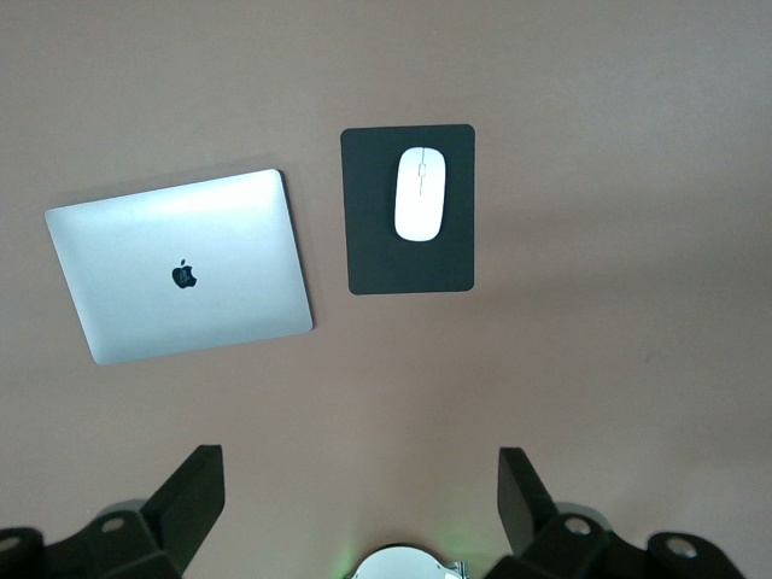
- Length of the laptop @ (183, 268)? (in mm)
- 306 mm.
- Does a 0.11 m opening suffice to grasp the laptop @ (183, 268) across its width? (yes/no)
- No.
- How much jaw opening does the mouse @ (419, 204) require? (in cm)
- 6 cm.
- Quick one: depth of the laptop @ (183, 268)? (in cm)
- 60 cm.
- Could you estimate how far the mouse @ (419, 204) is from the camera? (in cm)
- 57 cm.
